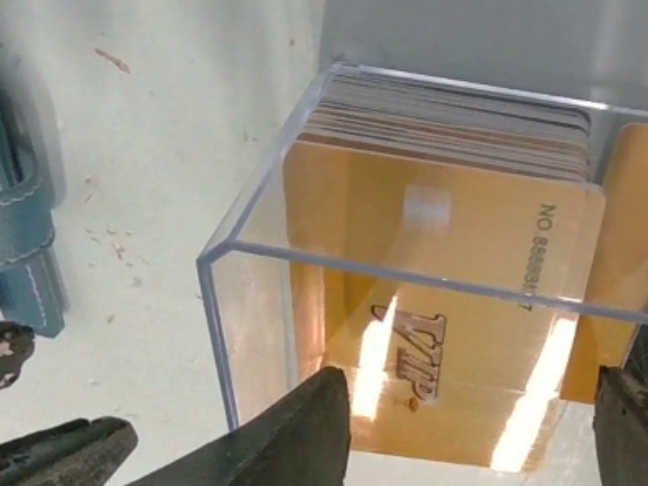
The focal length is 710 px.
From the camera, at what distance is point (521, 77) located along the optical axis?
0.466ft

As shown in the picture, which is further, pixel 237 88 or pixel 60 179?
pixel 60 179

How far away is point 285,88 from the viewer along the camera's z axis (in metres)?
0.159

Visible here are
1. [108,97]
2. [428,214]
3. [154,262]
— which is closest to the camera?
[428,214]

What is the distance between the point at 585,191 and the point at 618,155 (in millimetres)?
28

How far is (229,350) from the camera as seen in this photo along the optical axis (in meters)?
0.121

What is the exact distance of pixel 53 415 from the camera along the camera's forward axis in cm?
26.2

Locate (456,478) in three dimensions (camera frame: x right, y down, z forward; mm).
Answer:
(45, 80, 234)

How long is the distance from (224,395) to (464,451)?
0.222 feet

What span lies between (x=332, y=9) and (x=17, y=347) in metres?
0.093

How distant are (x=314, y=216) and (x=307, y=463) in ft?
0.145

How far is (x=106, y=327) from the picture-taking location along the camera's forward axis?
0.224 meters

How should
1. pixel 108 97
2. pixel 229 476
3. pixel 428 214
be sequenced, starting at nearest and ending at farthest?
pixel 229 476 < pixel 428 214 < pixel 108 97

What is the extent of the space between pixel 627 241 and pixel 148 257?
124 mm

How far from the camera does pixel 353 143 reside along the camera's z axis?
128 mm

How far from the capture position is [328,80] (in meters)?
0.146

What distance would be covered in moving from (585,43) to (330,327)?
77 millimetres

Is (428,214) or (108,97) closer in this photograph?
(428,214)

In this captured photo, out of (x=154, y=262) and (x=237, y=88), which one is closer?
(x=237, y=88)

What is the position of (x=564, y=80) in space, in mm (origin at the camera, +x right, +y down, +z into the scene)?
(48, -33, 140)

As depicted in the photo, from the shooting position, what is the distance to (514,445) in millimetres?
161

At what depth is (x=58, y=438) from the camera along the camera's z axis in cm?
13.6

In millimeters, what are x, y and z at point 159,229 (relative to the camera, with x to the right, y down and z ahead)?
(-40, -3, 194)
